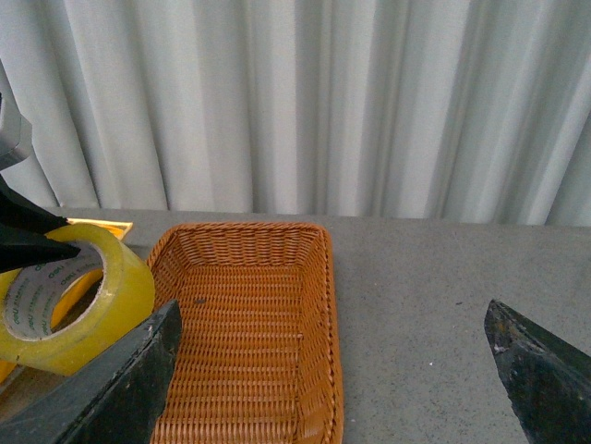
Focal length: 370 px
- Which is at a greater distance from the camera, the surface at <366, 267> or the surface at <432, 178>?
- The surface at <432, 178>.
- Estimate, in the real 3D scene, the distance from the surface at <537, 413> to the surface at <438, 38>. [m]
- 0.609m.
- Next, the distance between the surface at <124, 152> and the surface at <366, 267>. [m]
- 0.473m.
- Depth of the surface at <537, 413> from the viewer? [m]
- 0.078m.
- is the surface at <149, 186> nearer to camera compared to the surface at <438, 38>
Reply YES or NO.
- NO.
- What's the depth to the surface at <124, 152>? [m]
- 0.662m.
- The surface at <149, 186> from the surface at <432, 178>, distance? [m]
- 0.535m.
